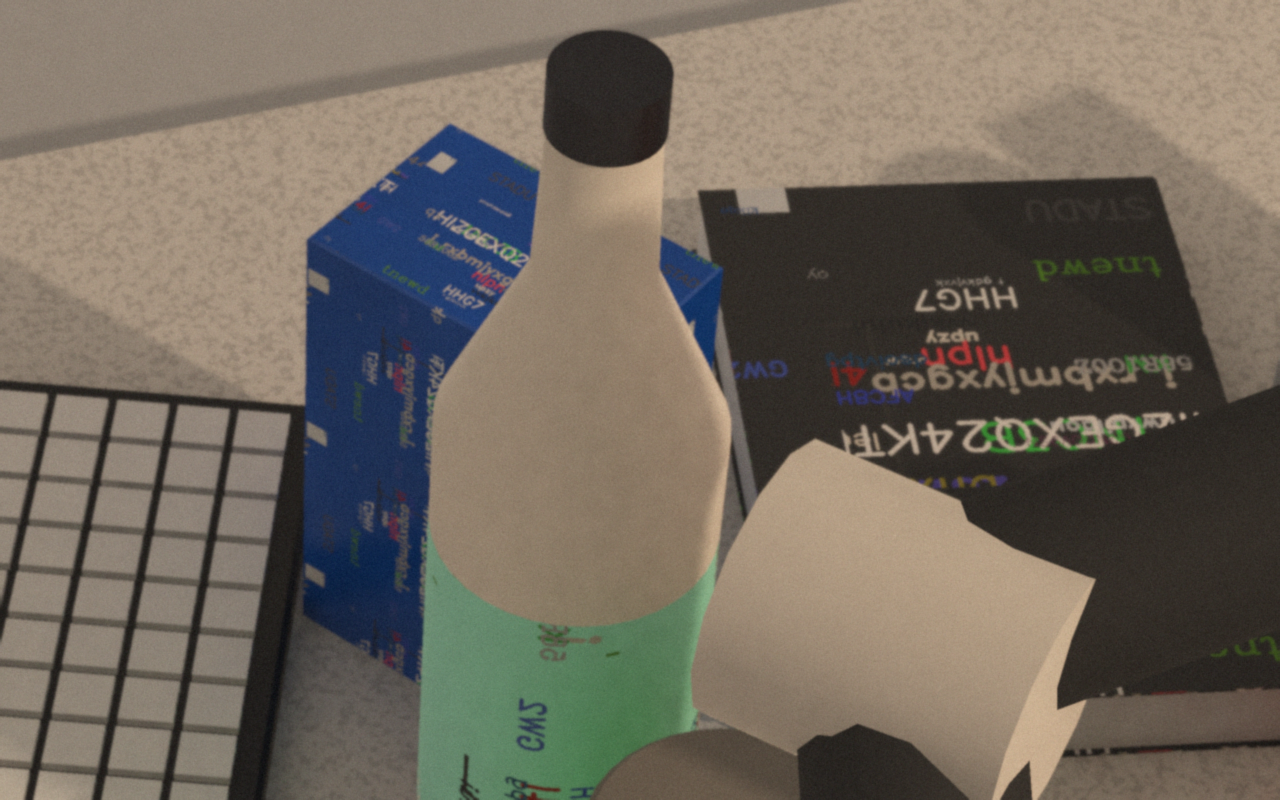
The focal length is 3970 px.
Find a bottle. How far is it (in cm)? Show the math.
Location: (573, 470)
Opposite edges: (433, 411), (730, 424)
Span in the image = √((730 - 433)² + (424 - 411)²) = 297 px
True span ≈ 7.5 cm
Distance = focal length × true span / span in the image = 3970 × 7.5 / 297 = 100.3 cm
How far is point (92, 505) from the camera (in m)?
1.21
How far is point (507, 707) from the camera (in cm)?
103.2
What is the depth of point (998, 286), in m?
1.29
